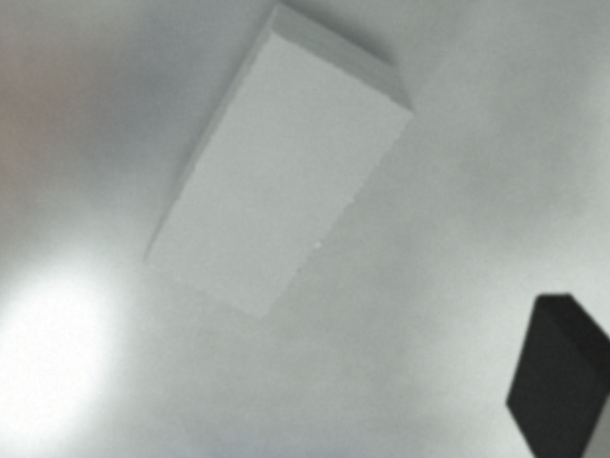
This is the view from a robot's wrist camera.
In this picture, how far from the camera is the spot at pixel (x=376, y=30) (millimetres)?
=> 299 millimeters
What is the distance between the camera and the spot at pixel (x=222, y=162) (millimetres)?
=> 275 millimeters
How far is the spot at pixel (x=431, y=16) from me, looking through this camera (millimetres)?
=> 294 millimeters
